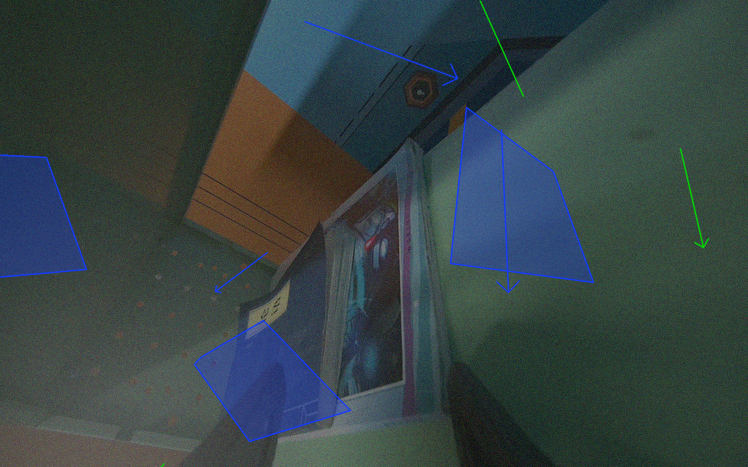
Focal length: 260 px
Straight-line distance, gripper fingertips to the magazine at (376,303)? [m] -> 0.07 meters.
